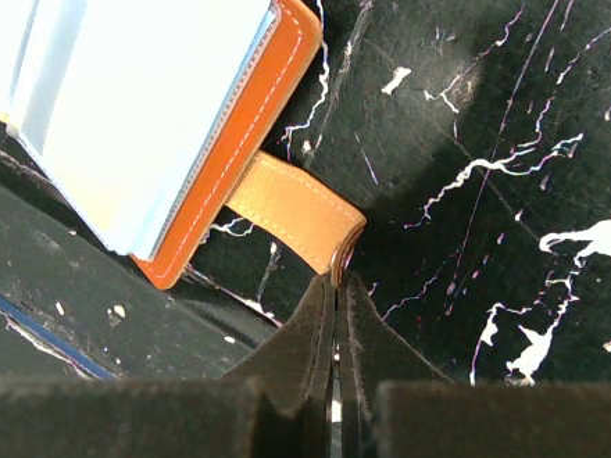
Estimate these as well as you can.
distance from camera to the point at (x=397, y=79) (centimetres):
13.1
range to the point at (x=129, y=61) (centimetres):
14.5
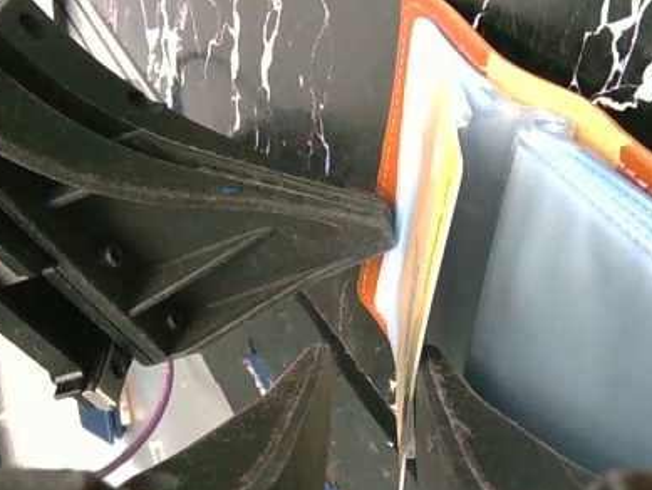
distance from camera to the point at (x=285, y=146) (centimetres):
27.1
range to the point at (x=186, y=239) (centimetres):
19.1
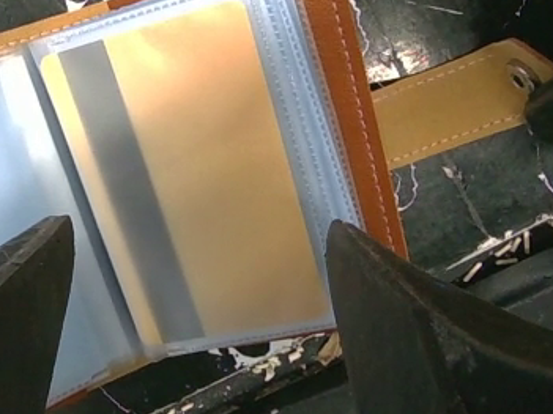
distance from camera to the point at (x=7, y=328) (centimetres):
9.7
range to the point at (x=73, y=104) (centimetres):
15.0
